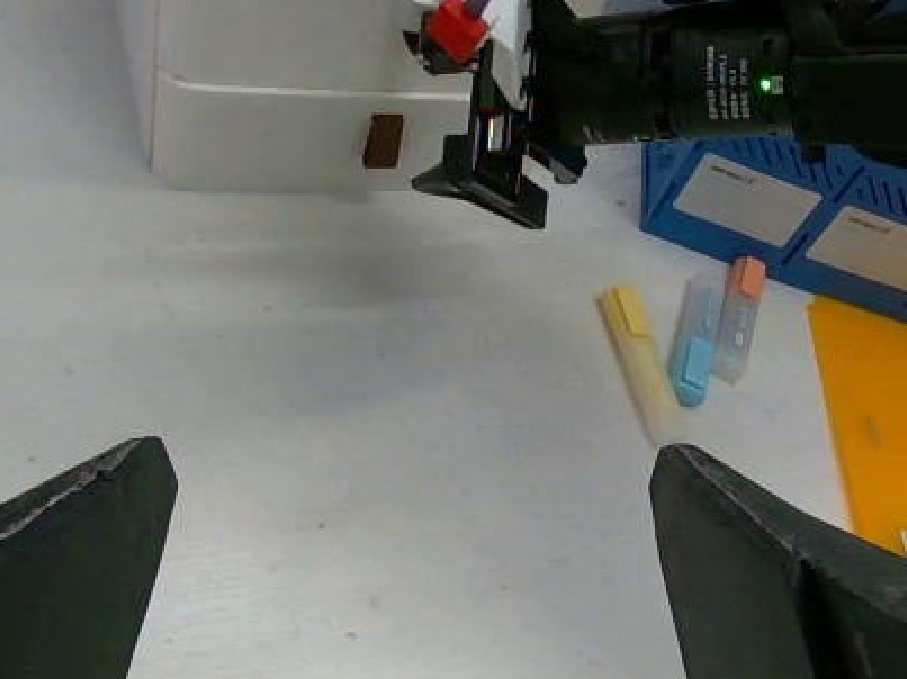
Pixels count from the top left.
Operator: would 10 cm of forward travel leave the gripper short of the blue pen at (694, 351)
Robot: Yes.
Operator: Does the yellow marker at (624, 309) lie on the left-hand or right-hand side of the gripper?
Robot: Right.
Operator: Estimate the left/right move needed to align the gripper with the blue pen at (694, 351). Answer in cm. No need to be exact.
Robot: Right 16 cm.
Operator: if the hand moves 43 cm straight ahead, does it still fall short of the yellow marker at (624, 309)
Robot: No.
